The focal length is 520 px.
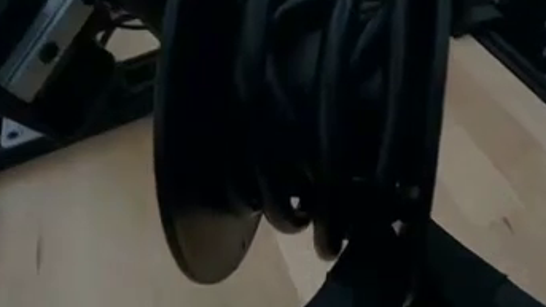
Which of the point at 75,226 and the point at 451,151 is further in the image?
the point at 75,226

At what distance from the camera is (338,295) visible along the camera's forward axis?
69 millimetres

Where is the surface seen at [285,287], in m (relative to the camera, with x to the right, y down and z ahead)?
(0.010, 0.089, 0.347)

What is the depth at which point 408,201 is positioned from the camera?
3.48 inches

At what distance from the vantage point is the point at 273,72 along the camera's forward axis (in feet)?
0.323

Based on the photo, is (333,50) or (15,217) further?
(15,217)

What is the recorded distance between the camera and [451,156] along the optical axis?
38.3 centimetres

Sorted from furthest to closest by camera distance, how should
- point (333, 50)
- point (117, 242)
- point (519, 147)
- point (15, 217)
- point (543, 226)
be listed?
1. point (15, 217)
2. point (117, 242)
3. point (519, 147)
4. point (543, 226)
5. point (333, 50)

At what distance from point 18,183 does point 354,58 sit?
1.493 feet

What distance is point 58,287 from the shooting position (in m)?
0.396

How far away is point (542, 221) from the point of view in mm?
326

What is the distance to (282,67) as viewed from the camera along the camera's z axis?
9.9cm

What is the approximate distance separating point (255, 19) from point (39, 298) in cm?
35.9

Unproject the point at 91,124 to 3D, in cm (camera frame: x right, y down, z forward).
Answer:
(-16.1, -2.6, 49.7)

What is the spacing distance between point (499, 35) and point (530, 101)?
0.092 meters

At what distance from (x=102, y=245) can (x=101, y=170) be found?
8.1cm

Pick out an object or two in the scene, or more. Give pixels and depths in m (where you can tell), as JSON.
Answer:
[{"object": "black reel", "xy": [304, 94], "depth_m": 0.099}, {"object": "thin black cord", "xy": [330, 72]}]

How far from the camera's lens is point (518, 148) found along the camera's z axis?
1.217ft
